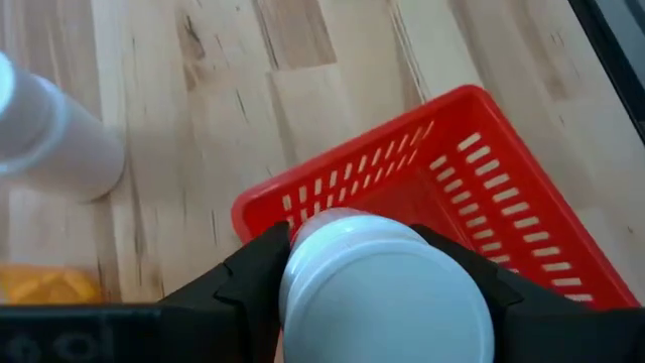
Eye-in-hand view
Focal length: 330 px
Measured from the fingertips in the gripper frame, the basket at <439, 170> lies 50 millimeters to the right, 4 millimeters up and 66 millimeters forward.
